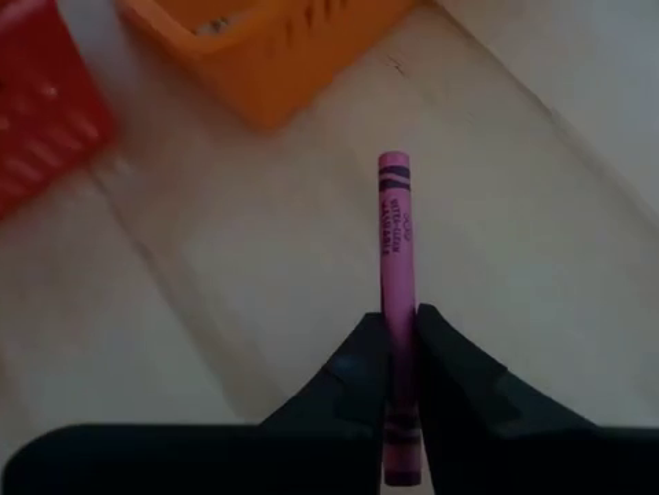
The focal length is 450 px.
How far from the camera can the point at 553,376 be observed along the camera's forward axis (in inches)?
4.79

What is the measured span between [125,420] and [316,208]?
0.266ft

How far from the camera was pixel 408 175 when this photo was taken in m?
0.106

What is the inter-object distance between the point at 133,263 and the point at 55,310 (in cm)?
2.6

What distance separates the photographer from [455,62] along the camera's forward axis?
157 millimetres

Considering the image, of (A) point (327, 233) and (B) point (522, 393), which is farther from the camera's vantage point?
(A) point (327, 233)

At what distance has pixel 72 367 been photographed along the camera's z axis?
0.432ft

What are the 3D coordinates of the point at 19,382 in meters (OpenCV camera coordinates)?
(-0.087, 0.038, 0.131)

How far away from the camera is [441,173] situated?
0.144m

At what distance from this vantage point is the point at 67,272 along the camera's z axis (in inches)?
5.55

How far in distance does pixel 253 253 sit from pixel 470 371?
85mm

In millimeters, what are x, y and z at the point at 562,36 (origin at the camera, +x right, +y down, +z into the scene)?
(86, -78, 158)

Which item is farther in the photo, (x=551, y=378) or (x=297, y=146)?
(x=297, y=146)

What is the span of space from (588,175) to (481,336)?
0.066 metres

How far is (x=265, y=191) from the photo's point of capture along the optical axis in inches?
5.72

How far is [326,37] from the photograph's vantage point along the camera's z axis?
140 mm

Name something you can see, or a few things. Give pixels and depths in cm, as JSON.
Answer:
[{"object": "pink crayon", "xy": [393, 275], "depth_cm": 9.9}]

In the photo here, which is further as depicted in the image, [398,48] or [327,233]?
[398,48]
